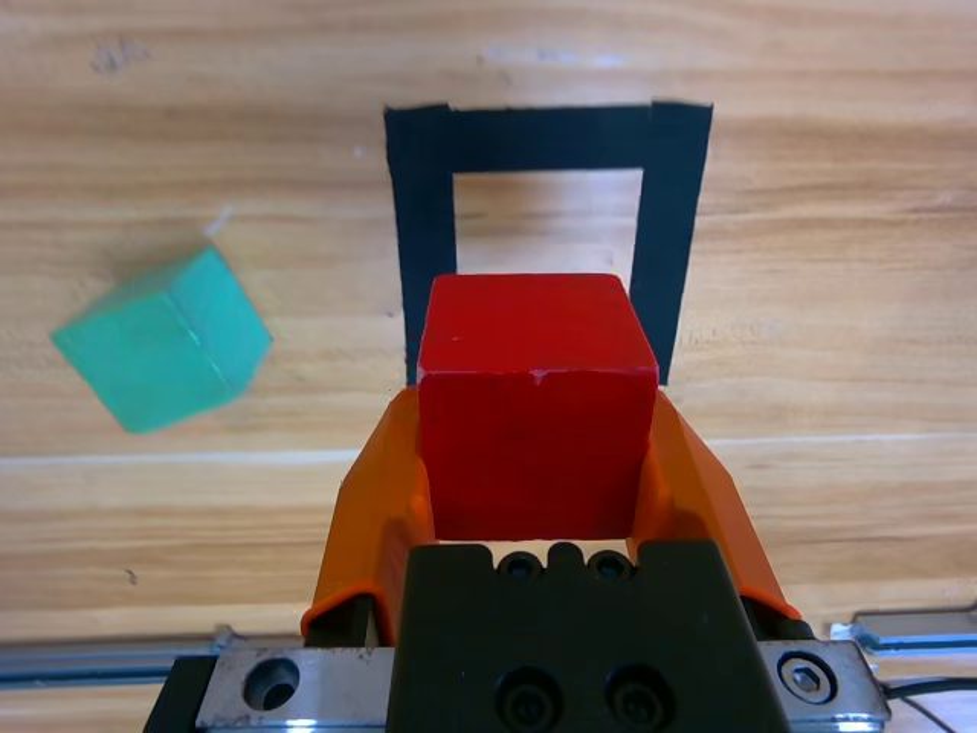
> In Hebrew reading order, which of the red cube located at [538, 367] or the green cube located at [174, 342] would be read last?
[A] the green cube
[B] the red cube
A
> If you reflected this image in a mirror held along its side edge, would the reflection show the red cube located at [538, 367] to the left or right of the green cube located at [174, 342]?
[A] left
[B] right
A
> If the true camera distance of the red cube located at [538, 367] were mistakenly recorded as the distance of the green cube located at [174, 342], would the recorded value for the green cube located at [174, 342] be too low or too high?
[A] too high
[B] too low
B
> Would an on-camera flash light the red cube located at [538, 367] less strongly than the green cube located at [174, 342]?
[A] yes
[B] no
B
